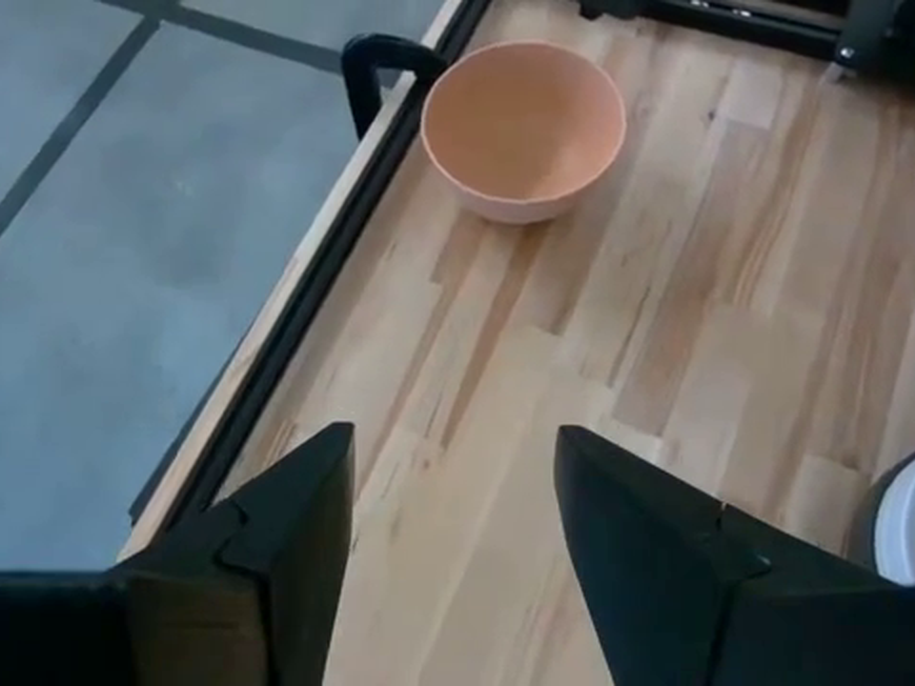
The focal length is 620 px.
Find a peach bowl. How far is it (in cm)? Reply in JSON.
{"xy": [523, 107], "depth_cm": 50.3}
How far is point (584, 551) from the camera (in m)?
0.094
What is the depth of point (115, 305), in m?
1.519
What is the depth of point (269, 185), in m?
1.603
